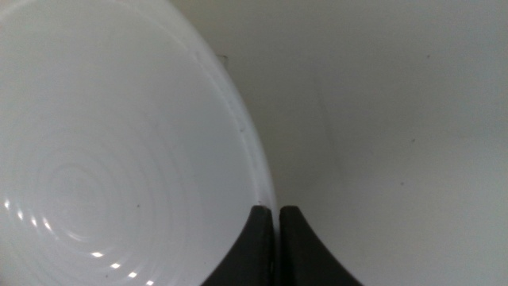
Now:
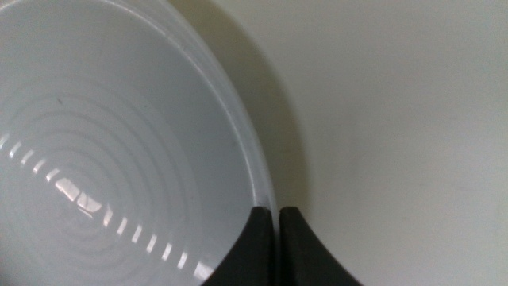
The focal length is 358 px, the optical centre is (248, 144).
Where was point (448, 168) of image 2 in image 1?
[438, 113]
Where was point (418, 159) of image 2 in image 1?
[401, 109]
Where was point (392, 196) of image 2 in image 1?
[380, 159]
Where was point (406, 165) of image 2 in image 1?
[387, 119]
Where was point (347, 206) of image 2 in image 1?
[331, 180]
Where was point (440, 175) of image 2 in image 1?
[430, 123]
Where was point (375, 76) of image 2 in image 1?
[330, 24]
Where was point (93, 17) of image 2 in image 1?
[13, 23]
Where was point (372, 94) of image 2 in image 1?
[332, 46]
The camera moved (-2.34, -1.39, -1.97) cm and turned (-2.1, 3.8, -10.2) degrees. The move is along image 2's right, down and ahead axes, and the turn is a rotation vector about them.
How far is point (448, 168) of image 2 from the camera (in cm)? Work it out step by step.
In image 1: (438, 113)
Lens distortion: small
Without the rotation = (438, 113) rotated by (2.1, -3.8, 10.2) degrees = (413, 132)
Shift in y = 132 - 168 = -36 px
Pixels from centre = 132 - 144 = -12 px
Depth = (focal length * move down - pixels from centre * move ahead) / shift = (358 * (-1.39) - (-12) * (-1.97)) / (-36) = (-497.62 - 23.64) / (-36) = -521.26 / (-36) = 14.5 cm
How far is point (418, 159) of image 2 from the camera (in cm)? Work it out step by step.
In image 1: (401, 109)
Lens distortion: small
Without the rotation = (401, 109) rotated by (2.1, -3.8, 10.2) degrees = (379, 122)
Shift in x = 379 - 418 = -39 px
Pixels from centre = 379 - 248 = 131 px
Depth = (focal length * move right - pixels from centre * move ahead) / shift = (358 * (-2.34) - 131 * (-1.97)) / (-39) = (-837.72 - (-258.07)) / (-39) = -579.65 / (-39) = 14.9 cm
